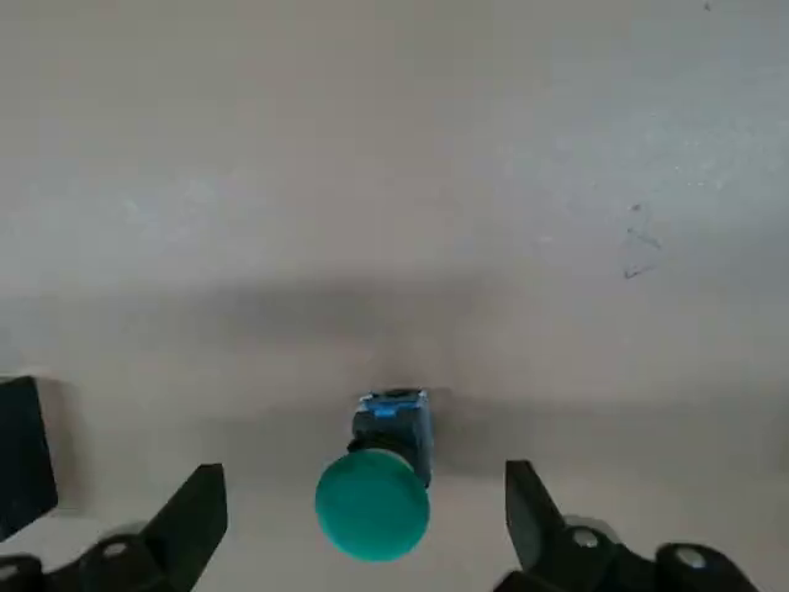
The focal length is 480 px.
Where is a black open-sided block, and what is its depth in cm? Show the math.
Position in the image: (28, 492)
Edges: (28, 378), (28, 523)
Span in the image = 523 - 378 = 145 px
Real span ≈ 7.6 cm
Distance = focal length × real span / span in the image = 480 × 7.6 / 145 = 25.2 cm
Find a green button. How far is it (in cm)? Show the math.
Position in the image: (371, 498)
Edges: (316, 505), (428, 505)
Span in the image = 428 - 316 = 112 px
Real span ≈ 3.8 cm
Distance = focal length × real span / span in the image = 480 × 3.8 / 112 = 16.3 cm
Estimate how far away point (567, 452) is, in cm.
22.0
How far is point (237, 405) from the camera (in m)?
0.242
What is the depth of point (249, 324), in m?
0.236
